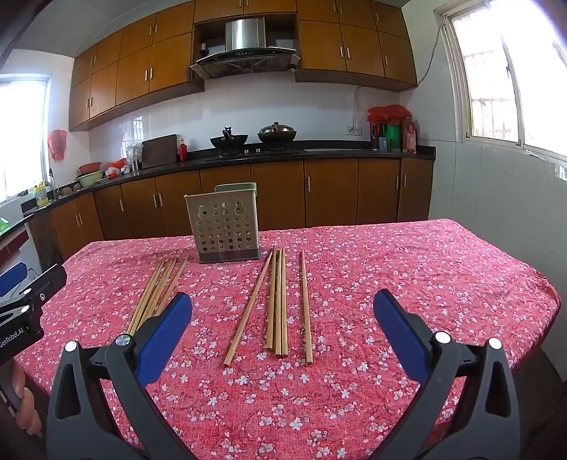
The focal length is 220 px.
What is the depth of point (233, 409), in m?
0.153
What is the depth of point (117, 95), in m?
1.296
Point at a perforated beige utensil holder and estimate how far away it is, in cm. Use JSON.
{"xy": [223, 218], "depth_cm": 38.9}
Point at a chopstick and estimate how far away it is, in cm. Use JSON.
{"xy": [260, 278], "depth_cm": 35.5}
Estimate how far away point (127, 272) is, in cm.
37.6
